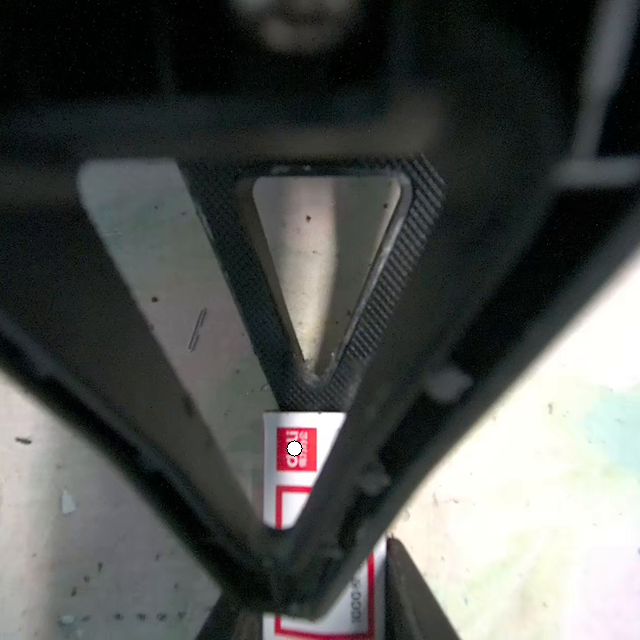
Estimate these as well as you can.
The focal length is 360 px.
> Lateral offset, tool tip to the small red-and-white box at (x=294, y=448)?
Left 0.006 m
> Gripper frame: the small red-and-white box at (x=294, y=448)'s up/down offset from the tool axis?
Up 0.028 m
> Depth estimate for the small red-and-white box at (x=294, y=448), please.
0.088 m
